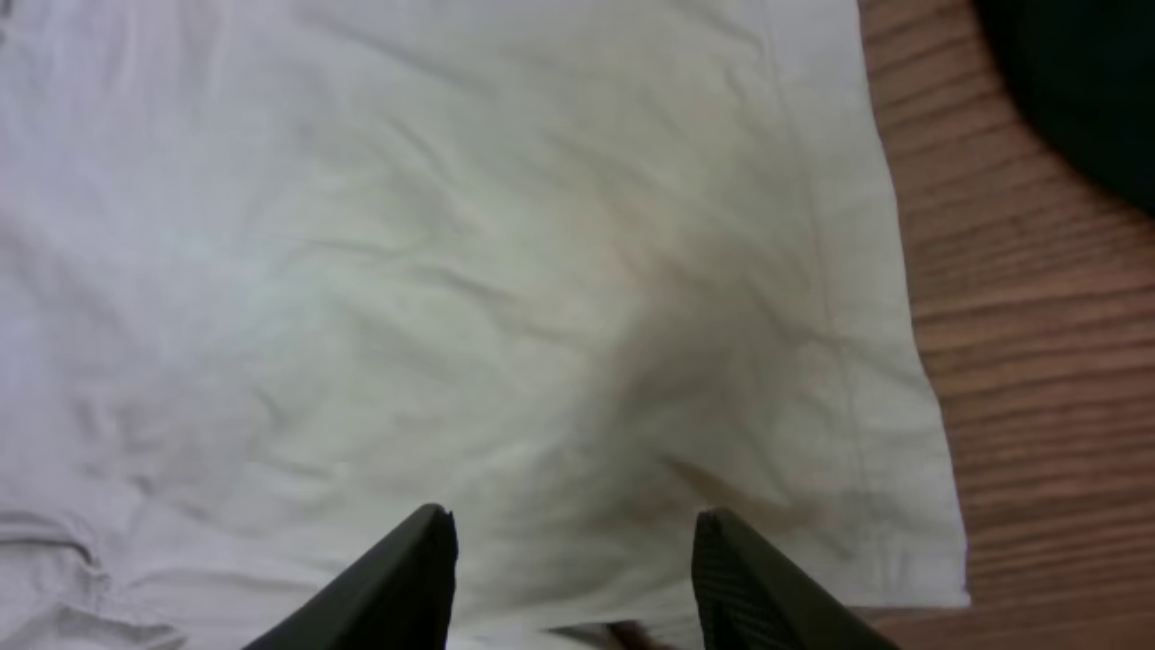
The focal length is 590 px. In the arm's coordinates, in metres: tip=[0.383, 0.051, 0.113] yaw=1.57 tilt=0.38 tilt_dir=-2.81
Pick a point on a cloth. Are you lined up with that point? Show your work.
Cloth: pixel (455, 253)
Where the gripper would land: (616, 396)
Gap right in the image ~ -0.062 m
Gap up in the image ~ 0.051 m
Image right, in the arm's axes = (cos(yaw), sin(yaw)) = (cos(1.57), sin(1.57)) = (0.001, 1.000)
Image up, in the arm's axes = (-sin(yaw), cos(yaw)) = (-1.000, 0.001)
Move = gap right * image right + gap up * image up = -0.062 * (0.001, 1.000) + 0.051 * (-1.000, 0.001) = (-0.051, -0.062) m
Goal = tip + move = (0.383, 0.051) + (-0.051, -0.062) = (0.332, -0.011) m
Length of the move = sqrt((-0.051)**2 + (-0.062)**2) = 0.080 m
Lined up (within 0.02 m)? 0.080 >= 0.02, so no
